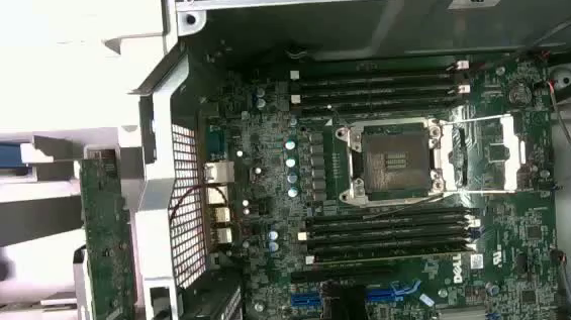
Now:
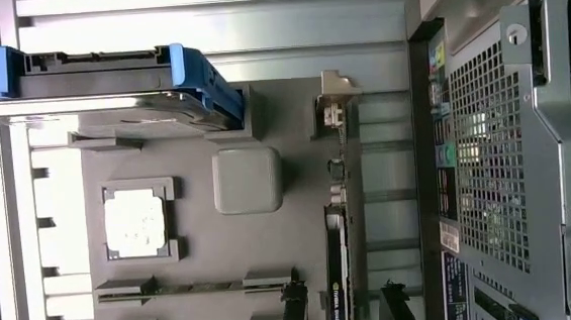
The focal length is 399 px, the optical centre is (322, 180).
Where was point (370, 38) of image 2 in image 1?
hidden
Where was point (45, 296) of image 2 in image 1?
out of view
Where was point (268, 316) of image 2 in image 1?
out of view
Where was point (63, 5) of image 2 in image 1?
out of view
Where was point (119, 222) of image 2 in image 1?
out of view
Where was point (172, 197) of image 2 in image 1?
out of view
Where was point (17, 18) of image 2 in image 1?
out of view
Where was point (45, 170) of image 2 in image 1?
out of view
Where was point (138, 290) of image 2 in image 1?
out of view
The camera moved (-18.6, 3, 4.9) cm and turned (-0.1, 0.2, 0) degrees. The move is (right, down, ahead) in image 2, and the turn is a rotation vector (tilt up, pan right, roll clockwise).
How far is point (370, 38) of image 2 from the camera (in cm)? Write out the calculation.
Same point in image 1: hidden, so can't triangulate
Depth by eye ≈ 31.5 cm
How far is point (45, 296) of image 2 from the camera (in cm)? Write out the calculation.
Same point in image 1: out of view, so can't triangulate
Depth by eye ≈ 32.0 cm
